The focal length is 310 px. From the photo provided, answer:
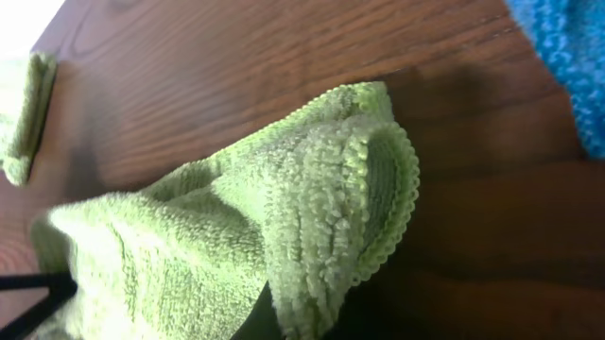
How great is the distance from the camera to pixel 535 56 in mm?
74

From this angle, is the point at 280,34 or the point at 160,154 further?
the point at 160,154

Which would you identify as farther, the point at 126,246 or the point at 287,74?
the point at 126,246

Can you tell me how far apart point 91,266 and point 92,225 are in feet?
0.103

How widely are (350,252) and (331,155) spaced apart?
24mm

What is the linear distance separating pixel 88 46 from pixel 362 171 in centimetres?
35.5

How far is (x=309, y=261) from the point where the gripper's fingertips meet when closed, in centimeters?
2.8

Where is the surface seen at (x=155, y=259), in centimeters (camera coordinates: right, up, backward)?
(-7.1, -4.5, -15.1)

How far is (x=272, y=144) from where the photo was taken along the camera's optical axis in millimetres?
112

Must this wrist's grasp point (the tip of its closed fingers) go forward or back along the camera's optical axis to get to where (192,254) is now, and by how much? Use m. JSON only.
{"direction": "forward", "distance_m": 0.035}

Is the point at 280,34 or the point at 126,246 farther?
the point at 126,246

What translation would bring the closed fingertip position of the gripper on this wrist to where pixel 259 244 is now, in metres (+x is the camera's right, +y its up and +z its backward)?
(-0.015, 0.007, -0.017)

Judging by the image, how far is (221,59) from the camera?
15.8cm

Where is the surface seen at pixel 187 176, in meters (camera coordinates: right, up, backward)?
(-0.056, -0.004, -0.154)

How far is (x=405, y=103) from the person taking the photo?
93mm

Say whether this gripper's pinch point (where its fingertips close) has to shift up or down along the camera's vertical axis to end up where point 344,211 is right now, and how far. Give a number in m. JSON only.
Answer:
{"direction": "up", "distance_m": 0.025}

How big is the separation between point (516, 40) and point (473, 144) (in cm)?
2.8

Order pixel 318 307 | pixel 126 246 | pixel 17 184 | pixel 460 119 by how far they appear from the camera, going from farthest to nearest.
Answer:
pixel 17 184 > pixel 126 246 > pixel 460 119 > pixel 318 307

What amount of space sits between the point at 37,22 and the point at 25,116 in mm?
238

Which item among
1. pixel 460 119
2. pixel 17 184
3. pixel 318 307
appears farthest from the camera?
pixel 17 184

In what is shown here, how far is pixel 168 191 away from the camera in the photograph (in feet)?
0.528

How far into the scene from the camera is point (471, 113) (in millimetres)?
82

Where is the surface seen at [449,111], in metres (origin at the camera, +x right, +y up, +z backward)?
(0.042, 0.016, -0.085)

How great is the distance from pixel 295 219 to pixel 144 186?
5.84 inches

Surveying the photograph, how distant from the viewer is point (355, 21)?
109mm

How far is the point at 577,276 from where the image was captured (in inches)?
2.54

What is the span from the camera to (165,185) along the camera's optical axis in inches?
6.42
